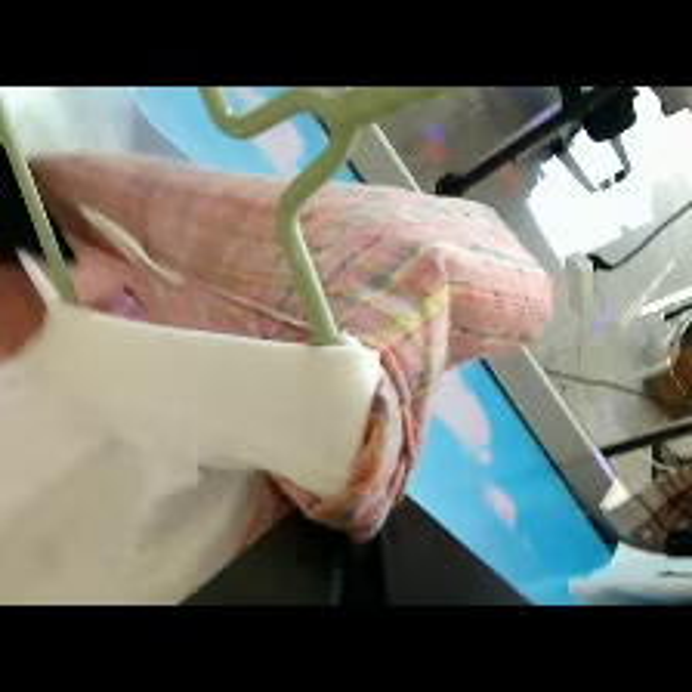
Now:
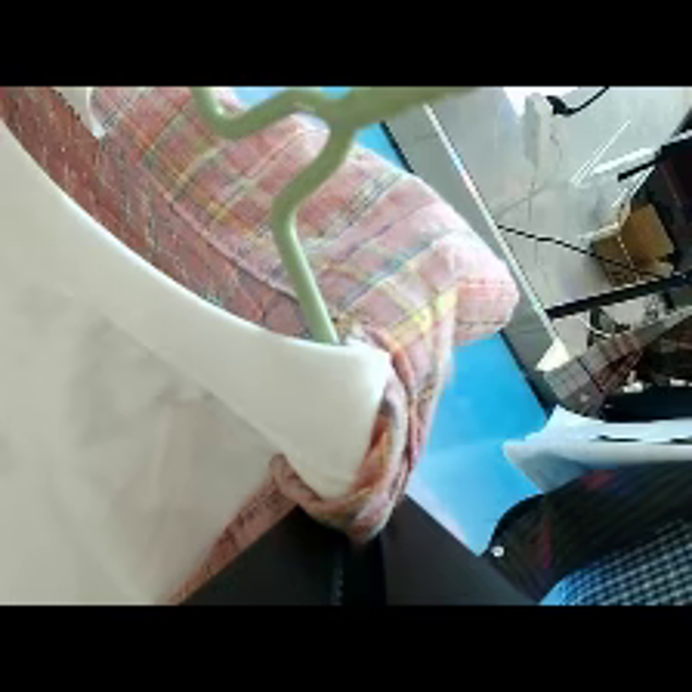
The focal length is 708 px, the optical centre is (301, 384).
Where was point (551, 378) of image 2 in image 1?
[612, 515]
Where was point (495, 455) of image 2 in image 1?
[561, 592]
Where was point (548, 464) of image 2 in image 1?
[614, 601]
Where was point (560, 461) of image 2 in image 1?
[627, 598]
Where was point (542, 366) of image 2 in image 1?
[601, 504]
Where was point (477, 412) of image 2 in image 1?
[539, 549]
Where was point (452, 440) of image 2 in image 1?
[516, 577]
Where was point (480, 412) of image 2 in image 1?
[542, 549]
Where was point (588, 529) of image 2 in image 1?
out of view
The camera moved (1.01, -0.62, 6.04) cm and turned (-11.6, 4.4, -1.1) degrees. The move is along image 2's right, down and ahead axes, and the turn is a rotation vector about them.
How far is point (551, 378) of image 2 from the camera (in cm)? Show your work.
Match in image 1: (612, 515)
Lens distortion: small
Without the rotation = (612, 515) rotated by (11.6, -4.4, 1.1) degrees = (543, 374)
Disparity in x = 543 - 551 = -8 px, too small to triangulate
Depth by eye ~ 85.1 cm
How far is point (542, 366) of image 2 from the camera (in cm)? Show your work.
Match in image 1: (601, 504)
Lens distortion: small
Without the rotation = (601, 504) rotated by (11.6, -4.4, 1.1) degrees = (534, 363)
Disparity in x = 534 - 542 = -8 px, too small to triangulate
Depth by eye ~ 86.7 cm
